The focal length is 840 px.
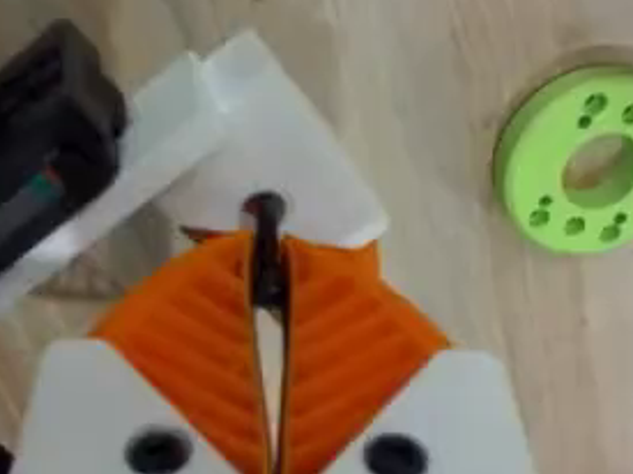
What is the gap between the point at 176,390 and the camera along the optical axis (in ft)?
0.41

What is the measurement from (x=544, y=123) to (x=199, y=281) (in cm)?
25.4

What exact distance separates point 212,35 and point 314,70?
0.150 ft

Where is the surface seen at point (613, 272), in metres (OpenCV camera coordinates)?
(0.147, 0.018, 0.433)

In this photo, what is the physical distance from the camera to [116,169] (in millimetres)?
195

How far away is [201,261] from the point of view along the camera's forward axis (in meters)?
0.16

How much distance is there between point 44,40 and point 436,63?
194 mm

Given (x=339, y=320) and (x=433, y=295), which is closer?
(x=339, y=320)

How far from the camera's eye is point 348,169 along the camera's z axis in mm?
200

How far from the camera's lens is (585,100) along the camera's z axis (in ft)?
1.20

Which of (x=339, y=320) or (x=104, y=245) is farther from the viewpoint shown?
(x=104, y=245)

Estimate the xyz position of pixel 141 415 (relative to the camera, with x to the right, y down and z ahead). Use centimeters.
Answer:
(-2.4, 2.5, 11.6)

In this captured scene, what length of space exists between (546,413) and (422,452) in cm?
37.8

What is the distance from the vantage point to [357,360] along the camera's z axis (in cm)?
13.4

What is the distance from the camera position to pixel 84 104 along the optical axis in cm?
19.5

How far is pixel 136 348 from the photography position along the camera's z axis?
0.430 feet

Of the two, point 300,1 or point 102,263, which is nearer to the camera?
point 300,1
